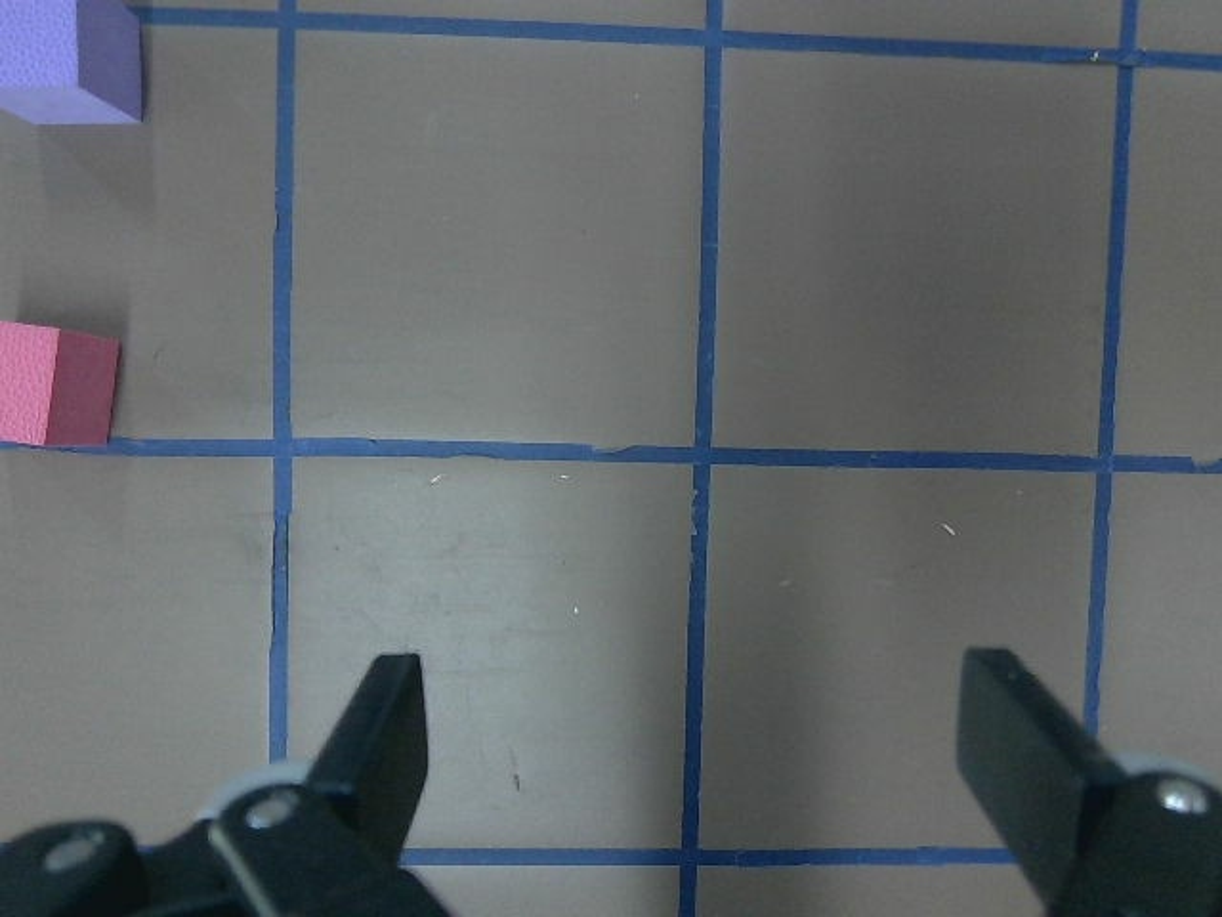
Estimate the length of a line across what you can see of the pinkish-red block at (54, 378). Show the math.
Actual size: about 5.8 cm
Edge pixels: (47, 444), (60, 328)
Size in pixels = sqrt((60 - 47)^2 + (444 - 328)^2) = 117 px
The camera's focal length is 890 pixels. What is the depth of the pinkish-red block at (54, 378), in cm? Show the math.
Distance = focal length * actual size / size in pixels = 890 * 5.8 / 117 = 44.1 cm
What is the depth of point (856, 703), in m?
0.529
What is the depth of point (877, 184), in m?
0.515
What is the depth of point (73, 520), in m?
0.503
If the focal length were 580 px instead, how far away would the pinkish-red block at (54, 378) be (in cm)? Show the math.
Distance = focal length * actual size / size in pixels = 580 * 5.8 / 117 = 28.8 cm
